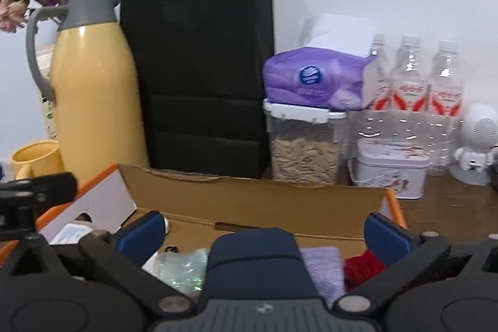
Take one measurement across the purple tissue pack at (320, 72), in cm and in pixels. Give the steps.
True span ≈ 7.9 cm
Opposite edges: (316, 107), (323, 48)
Apparent span = √((323 − 316)² + (107 − 48)²) = 59 px
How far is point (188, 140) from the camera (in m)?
0.49
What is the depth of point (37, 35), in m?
0.64
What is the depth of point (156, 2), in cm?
43.3
